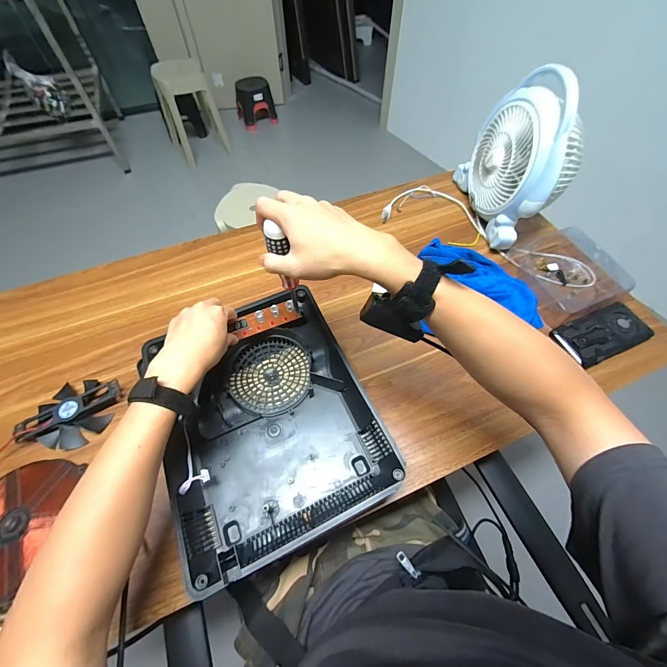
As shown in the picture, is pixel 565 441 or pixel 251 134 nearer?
pixel 565 441

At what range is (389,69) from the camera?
7.206ft

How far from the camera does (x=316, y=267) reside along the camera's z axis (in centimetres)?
32.2

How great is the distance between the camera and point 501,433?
1.525ft

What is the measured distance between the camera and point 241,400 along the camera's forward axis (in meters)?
0.481

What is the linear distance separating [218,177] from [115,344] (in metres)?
2.105

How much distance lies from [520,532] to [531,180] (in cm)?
58.8

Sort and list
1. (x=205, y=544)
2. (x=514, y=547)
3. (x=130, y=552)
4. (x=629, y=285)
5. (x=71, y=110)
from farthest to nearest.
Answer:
(x=71, y=110), (x=629, y=285), (x=514, y=547), (x=205, y=544), (x=130, y=552)

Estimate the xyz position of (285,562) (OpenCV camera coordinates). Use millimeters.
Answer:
(-76, 370, 520)

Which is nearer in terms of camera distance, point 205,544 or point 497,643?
point 497,643

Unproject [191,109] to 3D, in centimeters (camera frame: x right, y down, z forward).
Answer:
(-95.9, -151.4, 219.2)

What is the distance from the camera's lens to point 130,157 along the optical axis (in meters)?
2.046

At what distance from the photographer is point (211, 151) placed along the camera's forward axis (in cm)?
228.9

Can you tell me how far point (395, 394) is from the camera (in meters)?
0.507

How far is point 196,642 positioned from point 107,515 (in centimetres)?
29.7

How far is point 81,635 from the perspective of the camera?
0.789 feet

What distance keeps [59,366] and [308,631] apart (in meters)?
0.553

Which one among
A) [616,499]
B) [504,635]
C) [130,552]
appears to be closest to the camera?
[616,499]

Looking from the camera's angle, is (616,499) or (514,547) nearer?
(616,499)

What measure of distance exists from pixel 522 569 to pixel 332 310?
508 millimetres

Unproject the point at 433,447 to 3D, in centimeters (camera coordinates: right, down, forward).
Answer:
(14.6, 16.6, 46.7)

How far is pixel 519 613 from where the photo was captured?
0.283 meters

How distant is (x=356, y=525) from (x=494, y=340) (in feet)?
1.313
